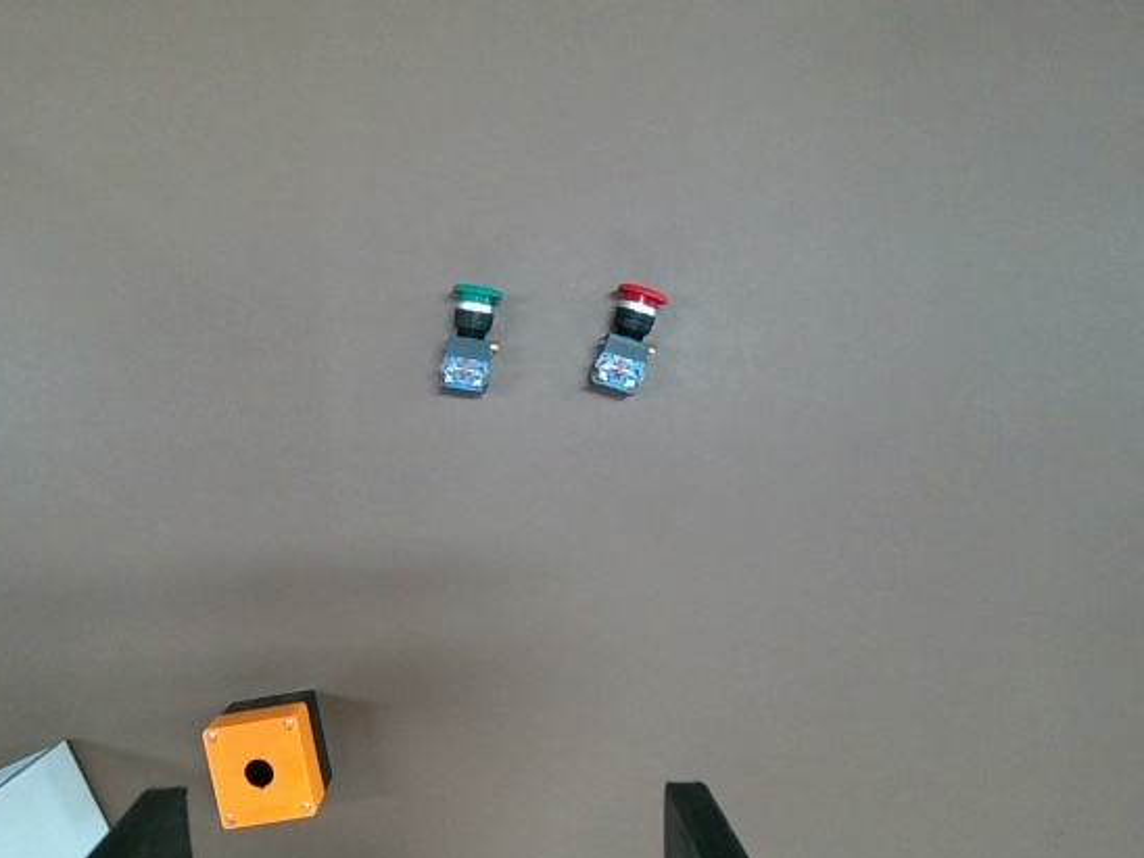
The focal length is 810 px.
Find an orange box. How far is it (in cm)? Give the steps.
Location: (270, 767)
Edges: (211, 772), (324, 749)
Span in the image = √((324 − 211)² + (772 − 749)²) = 115 px
Real span ≈ 8.3 cm
Depth = focal length × real span / span in the image = 810 × 8.3 / 115 = 58.5 cm
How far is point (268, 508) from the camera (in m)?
0.64
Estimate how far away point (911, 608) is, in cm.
63.2
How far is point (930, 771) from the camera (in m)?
0.65
